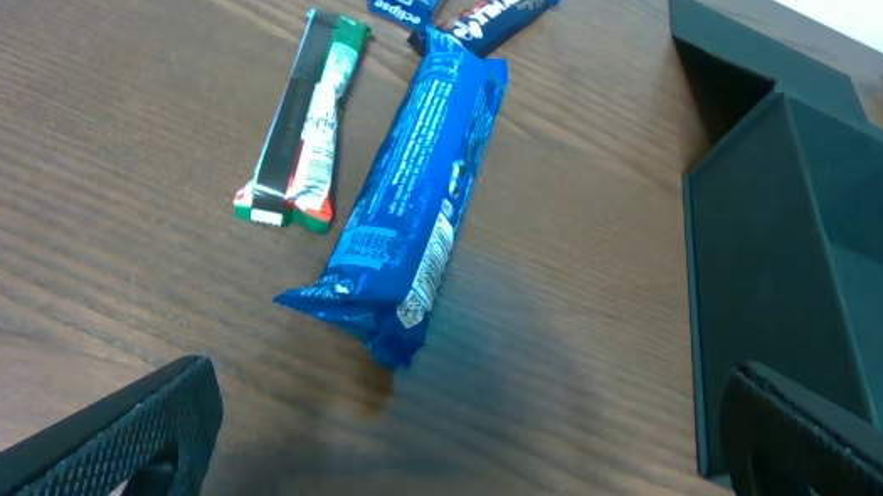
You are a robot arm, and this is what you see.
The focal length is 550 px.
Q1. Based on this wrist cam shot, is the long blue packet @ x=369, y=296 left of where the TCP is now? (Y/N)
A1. Y.

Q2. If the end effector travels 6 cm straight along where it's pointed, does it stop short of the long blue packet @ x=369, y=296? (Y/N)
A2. Y.

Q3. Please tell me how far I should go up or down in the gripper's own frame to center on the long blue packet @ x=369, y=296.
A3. 4.0 cm down.

